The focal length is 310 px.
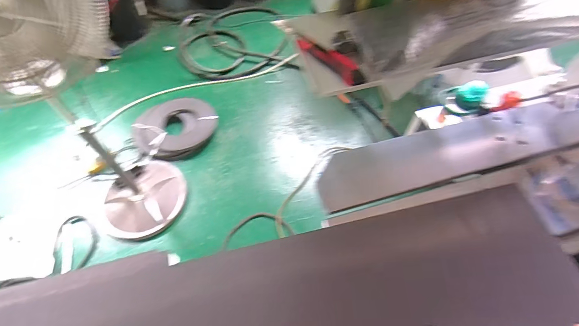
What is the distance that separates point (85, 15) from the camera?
82.3 cm

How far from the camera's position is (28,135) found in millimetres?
1807

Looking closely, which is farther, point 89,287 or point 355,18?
point 355,18

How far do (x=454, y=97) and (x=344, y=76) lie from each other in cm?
59.9

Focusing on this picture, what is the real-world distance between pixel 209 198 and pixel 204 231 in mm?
166

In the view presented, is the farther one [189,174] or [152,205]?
[189,174]

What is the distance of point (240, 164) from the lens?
1.701 metres

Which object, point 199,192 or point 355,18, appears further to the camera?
point 199,192

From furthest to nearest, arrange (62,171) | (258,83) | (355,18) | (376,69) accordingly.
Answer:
(258,83), (62,171), (355,18), (376,69)

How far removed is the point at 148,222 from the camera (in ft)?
4.818

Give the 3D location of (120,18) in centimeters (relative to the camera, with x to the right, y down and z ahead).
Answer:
(-115.4, -98.3, 209.9)

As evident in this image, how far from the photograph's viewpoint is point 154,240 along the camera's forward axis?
1442mm

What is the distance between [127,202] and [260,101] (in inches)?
37.19

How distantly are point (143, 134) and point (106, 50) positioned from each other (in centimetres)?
87.2

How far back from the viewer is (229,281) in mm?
520

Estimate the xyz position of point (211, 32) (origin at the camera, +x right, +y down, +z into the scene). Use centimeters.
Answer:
(-54.6, -90.9, 214.7)

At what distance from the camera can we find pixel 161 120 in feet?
5.610

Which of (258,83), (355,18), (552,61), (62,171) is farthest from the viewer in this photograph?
(258,83)

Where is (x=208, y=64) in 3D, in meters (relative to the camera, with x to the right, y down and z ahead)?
(-0.550, -0.665, 2.078)

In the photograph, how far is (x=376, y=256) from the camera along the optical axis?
473mm

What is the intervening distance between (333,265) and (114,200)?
4.569ft

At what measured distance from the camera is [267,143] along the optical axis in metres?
1.808

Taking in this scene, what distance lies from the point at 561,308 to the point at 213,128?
5.405 feet
